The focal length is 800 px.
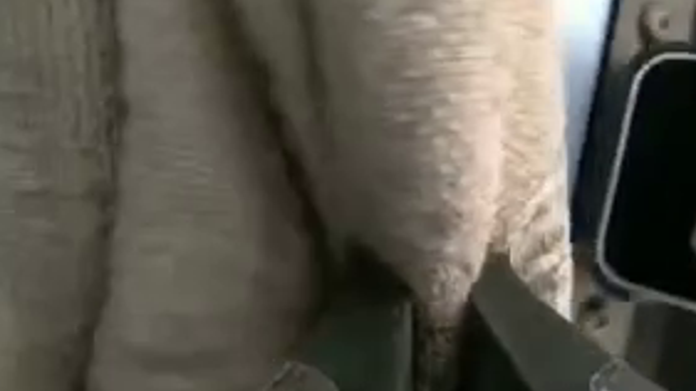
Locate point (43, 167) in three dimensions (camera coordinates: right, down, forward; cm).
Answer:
(-3.5, -0.3, 9.2)

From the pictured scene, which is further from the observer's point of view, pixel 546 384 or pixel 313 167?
pixel 313 167

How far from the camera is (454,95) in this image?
89 mm

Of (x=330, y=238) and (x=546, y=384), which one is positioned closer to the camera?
(x=546, y=384)

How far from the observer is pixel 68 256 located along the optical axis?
0.096 m

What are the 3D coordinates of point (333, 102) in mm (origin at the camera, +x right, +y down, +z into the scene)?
(-2, -11, 92)

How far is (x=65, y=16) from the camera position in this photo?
0.088 metres

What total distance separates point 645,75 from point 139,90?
0.294 feet

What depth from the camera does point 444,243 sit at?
0.093 meters

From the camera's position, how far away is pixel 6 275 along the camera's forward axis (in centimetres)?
9.3

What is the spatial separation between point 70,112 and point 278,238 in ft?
0.093

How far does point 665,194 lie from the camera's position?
5.60 inches

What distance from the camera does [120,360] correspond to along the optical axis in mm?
100

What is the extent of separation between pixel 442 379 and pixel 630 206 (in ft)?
0.221

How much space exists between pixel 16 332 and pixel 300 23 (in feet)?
0.162

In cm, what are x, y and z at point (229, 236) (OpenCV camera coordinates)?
(-1.4, 0.5, 9.7)

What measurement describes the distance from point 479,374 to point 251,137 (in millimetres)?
38

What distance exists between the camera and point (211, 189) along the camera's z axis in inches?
3.77

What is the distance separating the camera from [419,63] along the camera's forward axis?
8.8 cm
